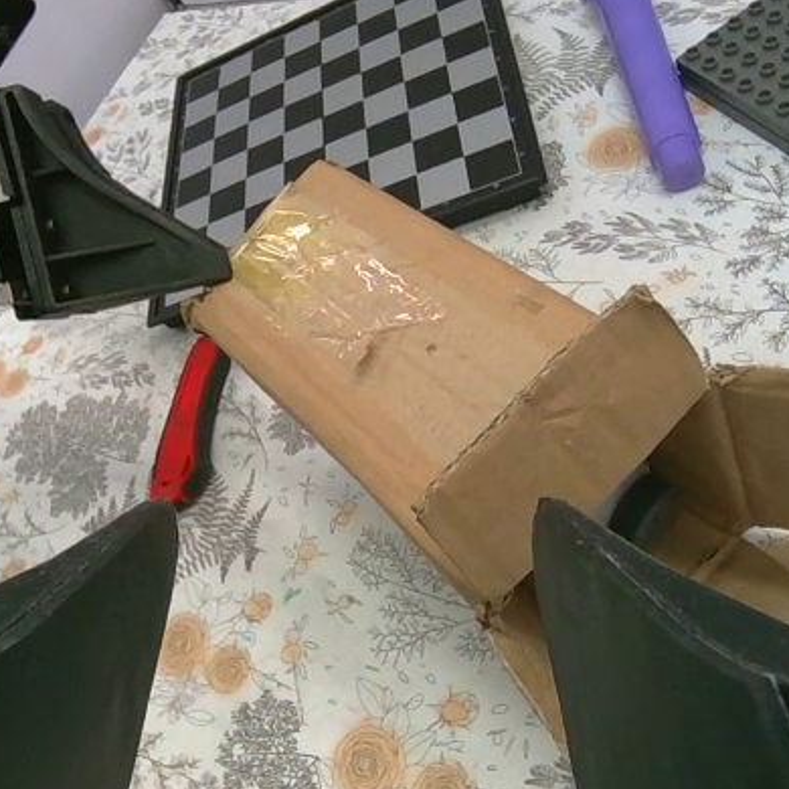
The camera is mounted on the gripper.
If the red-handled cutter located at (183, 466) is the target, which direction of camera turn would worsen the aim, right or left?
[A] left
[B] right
B
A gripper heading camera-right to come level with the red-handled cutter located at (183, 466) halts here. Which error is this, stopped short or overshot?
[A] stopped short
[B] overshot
B
